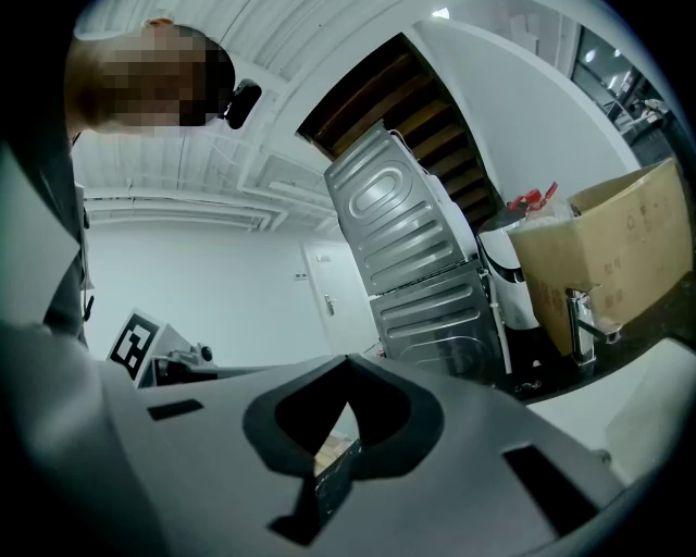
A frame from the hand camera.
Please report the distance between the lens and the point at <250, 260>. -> That's 1987 millimetres.
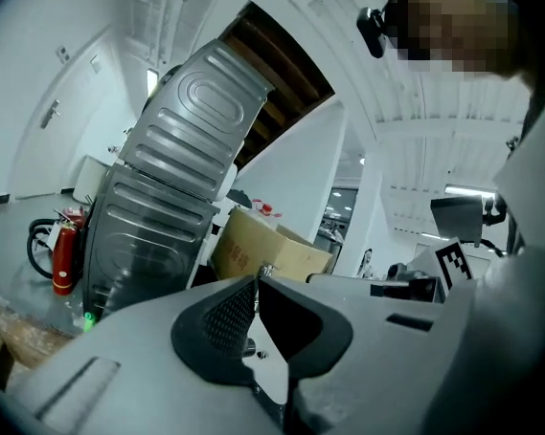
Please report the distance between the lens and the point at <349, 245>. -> That's 1663 millimetres.
